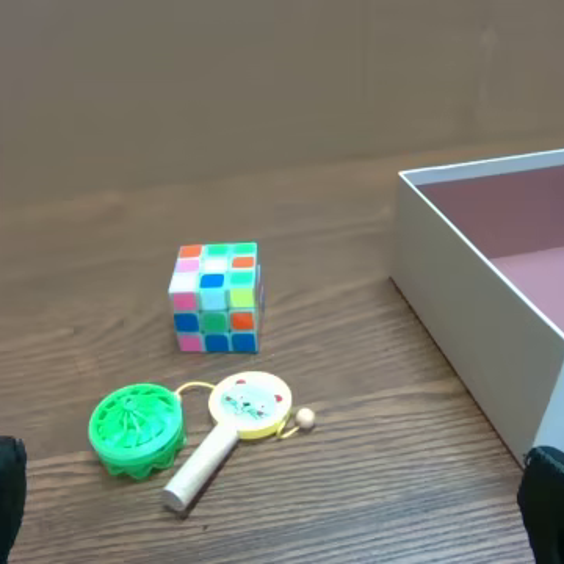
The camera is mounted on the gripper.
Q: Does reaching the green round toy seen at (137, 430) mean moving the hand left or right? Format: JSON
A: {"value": "left"}
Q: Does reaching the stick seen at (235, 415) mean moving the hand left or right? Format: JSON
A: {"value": "left"}
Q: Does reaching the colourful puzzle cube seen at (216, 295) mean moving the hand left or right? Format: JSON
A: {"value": "left"}
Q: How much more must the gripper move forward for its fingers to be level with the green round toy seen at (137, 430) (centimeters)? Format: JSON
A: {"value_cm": 14.6}
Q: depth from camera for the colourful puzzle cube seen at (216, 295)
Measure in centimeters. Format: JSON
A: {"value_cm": 32.7}
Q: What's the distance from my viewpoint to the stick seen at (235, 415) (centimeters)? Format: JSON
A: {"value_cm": 29.8}
